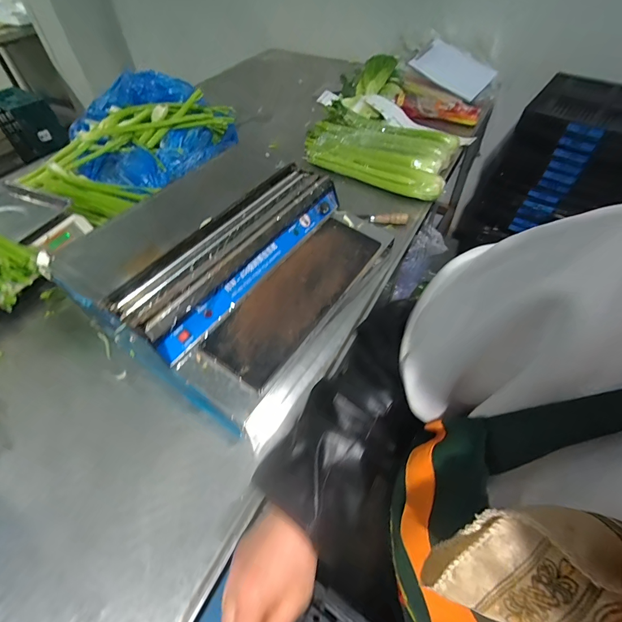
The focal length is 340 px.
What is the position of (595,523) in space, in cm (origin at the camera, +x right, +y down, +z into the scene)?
(10.7, 8.0, 12.7)

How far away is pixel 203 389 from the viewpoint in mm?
505

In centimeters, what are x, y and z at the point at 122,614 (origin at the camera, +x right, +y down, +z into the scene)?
(-22.9, 37.1, 41.4)

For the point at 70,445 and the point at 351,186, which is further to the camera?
the point at 351,186

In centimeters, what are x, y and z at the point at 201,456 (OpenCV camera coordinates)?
(-17.1, 22.7, 53.1)

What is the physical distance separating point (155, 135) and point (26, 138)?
5.054 ft

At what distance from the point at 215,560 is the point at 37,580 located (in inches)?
8.92

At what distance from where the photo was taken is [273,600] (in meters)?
0.28

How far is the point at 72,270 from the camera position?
54.1 cm

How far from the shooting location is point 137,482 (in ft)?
1.68

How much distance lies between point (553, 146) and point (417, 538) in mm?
1296

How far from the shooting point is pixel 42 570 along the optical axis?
1.456 feet

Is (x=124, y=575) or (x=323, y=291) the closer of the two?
(x=124, y=575)

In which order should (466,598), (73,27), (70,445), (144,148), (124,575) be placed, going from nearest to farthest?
(466,598), (124,575), (70,445), (144,148), (73,27)

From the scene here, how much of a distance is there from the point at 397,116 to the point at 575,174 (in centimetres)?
62.7

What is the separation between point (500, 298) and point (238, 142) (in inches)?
45.76

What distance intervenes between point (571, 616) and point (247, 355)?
444 mm

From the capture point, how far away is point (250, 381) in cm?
50.8

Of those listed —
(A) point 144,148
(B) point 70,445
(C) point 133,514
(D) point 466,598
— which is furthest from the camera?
(A) point 144,148

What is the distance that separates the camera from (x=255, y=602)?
0.910 ft

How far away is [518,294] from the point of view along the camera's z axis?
0.626 ft

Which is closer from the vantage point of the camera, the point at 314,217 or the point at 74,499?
the point at 74,499

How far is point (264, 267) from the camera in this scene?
0.63 meters
